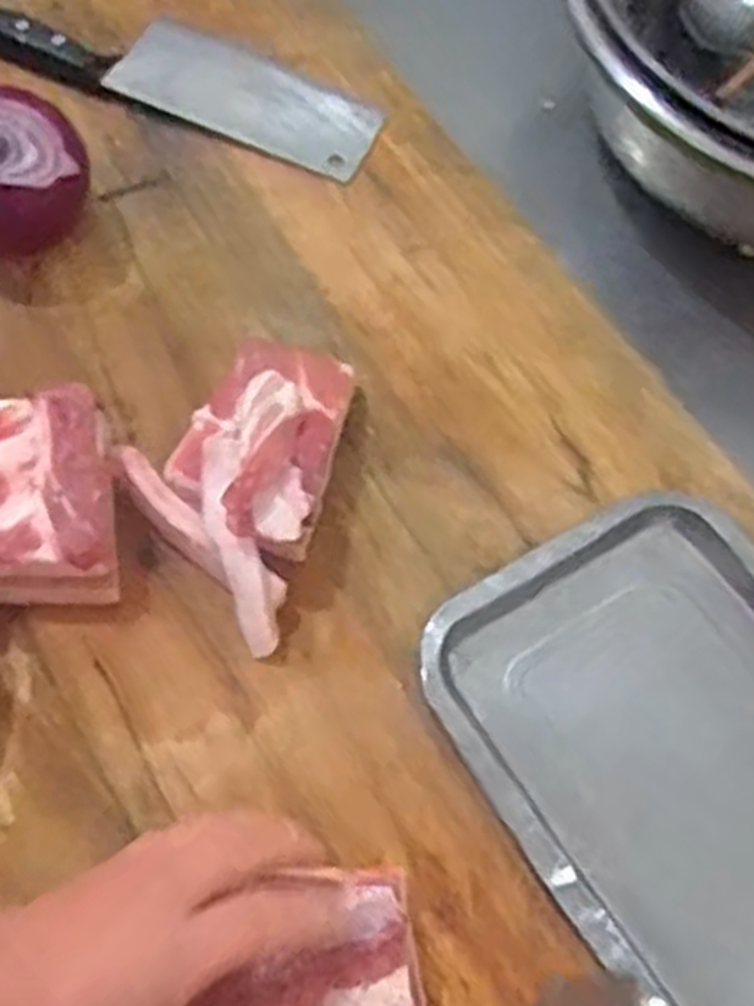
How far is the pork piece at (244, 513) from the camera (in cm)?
54.9
